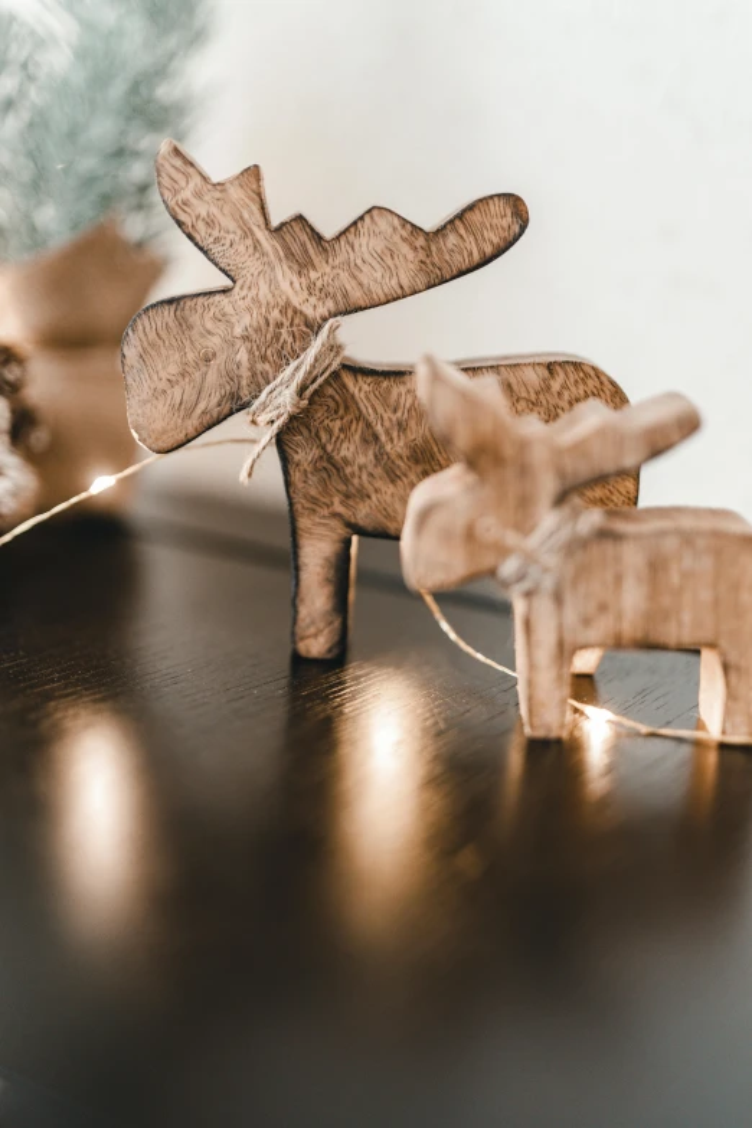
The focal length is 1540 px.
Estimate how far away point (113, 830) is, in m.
0.389
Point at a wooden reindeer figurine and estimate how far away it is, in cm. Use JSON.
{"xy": [356, 401], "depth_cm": 48.0}
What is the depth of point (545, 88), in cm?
58.5
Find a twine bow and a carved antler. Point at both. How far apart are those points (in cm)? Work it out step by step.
Twine bow: pixel (293, 391), depth ≈ 46.1 cm
Carved antler: pixel (342, 257), depth ≈ 47.0 cm
Difference in the image plane ≈ 4.4 cm
Depth difference = 47.0 - 46.1 = 0.9 cm
Straight-line distance = √(difference in the image plane² + depth difference²) = √(4.4² + 0.9²) = 4.5 cm
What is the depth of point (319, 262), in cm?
47.1
